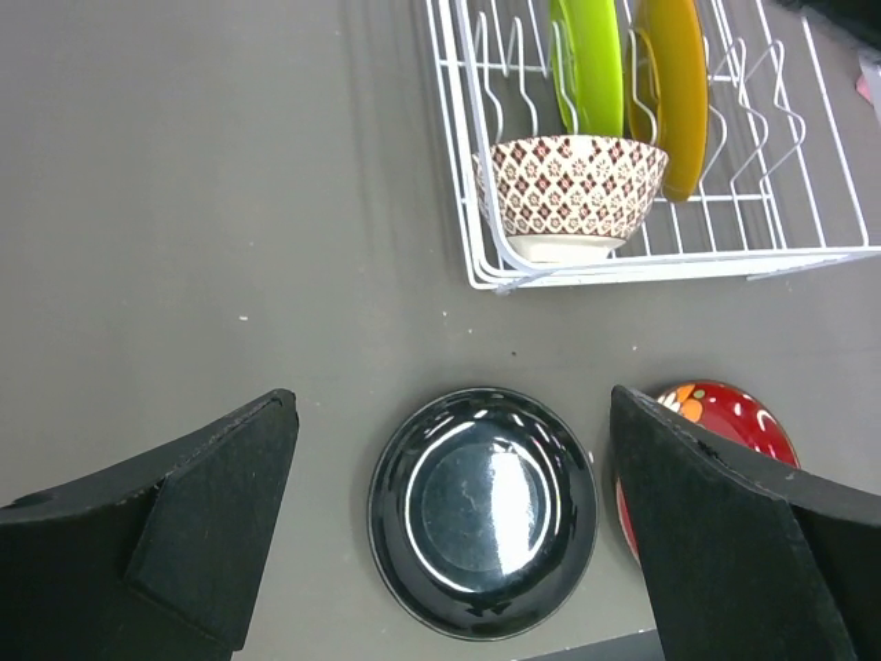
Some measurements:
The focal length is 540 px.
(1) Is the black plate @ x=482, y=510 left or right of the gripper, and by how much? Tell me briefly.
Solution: Best guess: 21 millimeters to the right.
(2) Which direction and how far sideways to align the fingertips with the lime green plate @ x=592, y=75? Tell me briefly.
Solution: 79 millimeters to the right or so.
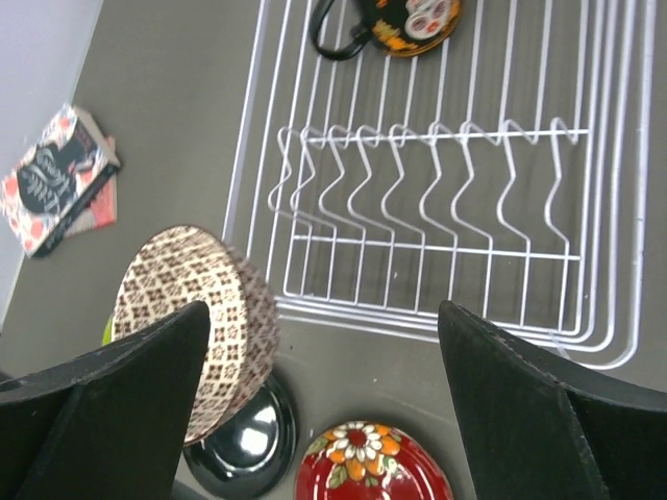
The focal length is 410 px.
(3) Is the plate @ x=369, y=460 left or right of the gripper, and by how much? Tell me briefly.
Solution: Best guess: 39 millimeters to the right.
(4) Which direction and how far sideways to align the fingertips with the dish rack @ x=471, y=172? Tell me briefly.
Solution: 138 millimeters to the right or so.
